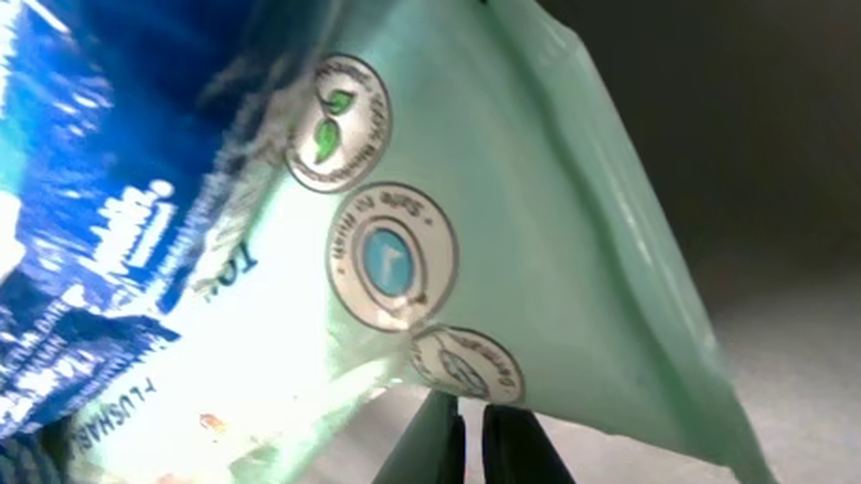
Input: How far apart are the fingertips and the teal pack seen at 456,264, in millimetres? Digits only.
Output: 45
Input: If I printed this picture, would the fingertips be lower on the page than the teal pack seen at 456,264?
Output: yes
